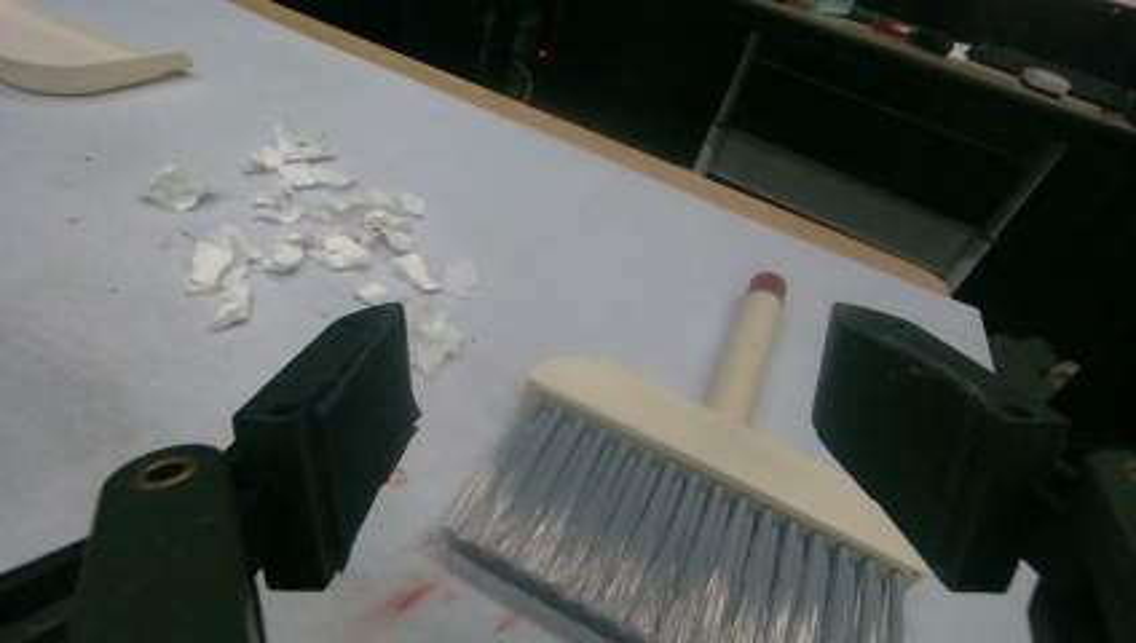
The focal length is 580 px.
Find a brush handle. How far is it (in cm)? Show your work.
Pixel: (746, 352)
Edge pixels: (730, 340), (771, 353)
Apparent span = sqrt((771 - 730)^2 + (353 - 340)^2) = 43 px
Physical span: about 2.2 cm
Distance from the camera = focal length * physical span / apparent span = 580 * 2.2 / 43 = 29.7 cm
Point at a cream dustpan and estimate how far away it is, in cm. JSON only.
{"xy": [108, 68], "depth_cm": 36.4}
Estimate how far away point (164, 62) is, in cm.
39.4
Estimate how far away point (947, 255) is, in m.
1.551
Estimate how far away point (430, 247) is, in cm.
32.2
